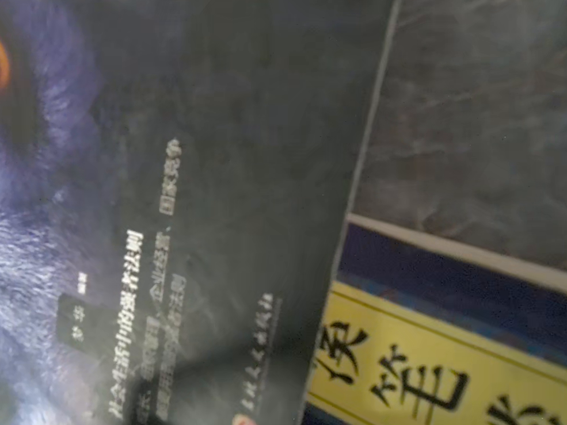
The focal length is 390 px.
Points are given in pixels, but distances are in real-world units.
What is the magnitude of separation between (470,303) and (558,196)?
0.95 inches

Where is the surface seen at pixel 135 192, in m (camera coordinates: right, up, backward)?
(-0.033, 0.004, -0.083)

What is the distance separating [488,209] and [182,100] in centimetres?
6.4

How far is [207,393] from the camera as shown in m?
0.082

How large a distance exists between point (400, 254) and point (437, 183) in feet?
0.054

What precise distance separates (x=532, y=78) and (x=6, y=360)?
142 millimetres

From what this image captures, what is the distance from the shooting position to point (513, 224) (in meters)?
0.088

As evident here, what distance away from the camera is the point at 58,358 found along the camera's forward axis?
0.306 ft

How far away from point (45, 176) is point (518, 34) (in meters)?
0.103

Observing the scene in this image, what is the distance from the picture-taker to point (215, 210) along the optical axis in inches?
3.12

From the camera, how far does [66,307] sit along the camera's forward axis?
0.298 ft

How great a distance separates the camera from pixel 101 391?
0.090 m

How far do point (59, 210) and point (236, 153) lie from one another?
49mm

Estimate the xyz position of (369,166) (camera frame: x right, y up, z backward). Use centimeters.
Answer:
(1.8, 0.9, -9.5)

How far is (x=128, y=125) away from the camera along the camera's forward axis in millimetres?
82

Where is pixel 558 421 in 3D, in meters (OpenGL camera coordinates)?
(0.045, -0.034, -0.078)

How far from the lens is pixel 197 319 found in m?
0.082

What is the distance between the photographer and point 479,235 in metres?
0.090
